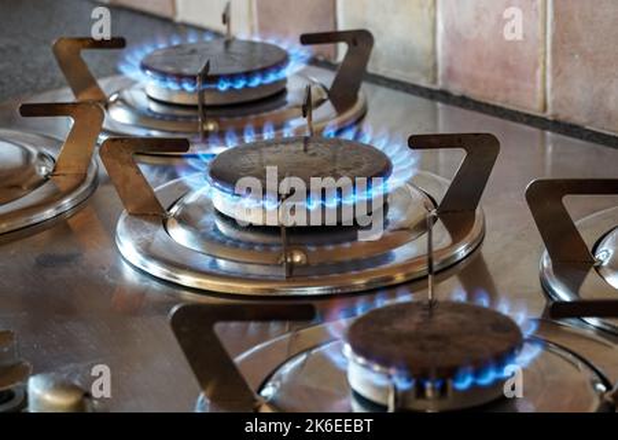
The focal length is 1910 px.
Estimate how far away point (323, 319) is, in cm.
97.0
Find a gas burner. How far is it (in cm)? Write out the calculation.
Position in the image: (293, 259)
Endpoints: (117, 234), (482, 220)
Size in pixels = √((482 − 117)² + (234 − 220)²) = 365 px
Real size ≈ 19.9 cm
Depth = focal length × real size / size in pixels = 1910 × 19.9 / 365 = 104.1 cm
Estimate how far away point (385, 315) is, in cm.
88.8
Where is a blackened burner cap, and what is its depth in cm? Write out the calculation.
Position in the image: (217, 58)
Endpoints: (142, 62), (286, 55)
Size in pixels = √((286 − 142)² + (62 − 55)²) = 144 px
Real size ≈ 9.7 cm
Depth = focal length × real size / size in pixels = 1910 × 9.7 / 144 = 128.7 cm
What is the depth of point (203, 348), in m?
0.880
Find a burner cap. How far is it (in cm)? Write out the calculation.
Position in the image: (298, 161)
Endpoints: (210, 165), (387, 157)
Size in pixels = √((387 − 210)² + (165 − 157)²) = 177 px
Real size ≈ 10.0 cm
Depth = focal length × real size / size in pixels = 1910 × 10.0 / 177 = 107.9 cm
